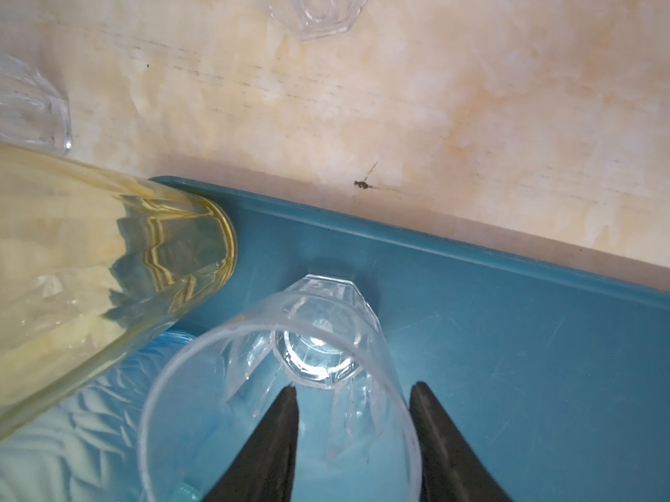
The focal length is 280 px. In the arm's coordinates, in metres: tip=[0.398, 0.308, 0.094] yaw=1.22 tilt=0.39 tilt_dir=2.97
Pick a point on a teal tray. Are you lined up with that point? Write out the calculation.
Teal tray: pixel (550, 348)
Going straight down, the gripper lands at: (365, 322)
Gap right in the image ≈ 0.109 m
Gap up in the image ≈ -0.011 m
Image right, in the arm's axes = (cos(yaw), sin(yaw)) = (cos(1.22), sin(1.22)) = (0.344, 0.939)
Image up, in the arm's axes = (-sin(yaw), cos(yaw)) = (-0.939, 0.344)
Move = gap right * image right + gap up * image up = 0.109 * (0.344, 0.939) + (-0.011) * (-0.939, 0.344) = (0.048, 0.099) m
Goal = tip + move = (0.398, 0.308) + (0.048, 0.099) = (0.446, 0.407) m
Length of the move = sqrt(0.048^2 + 0.099^2) = 0.110 m
Lined up (within 0.02 m)? 0.110 >= 0.02, so no
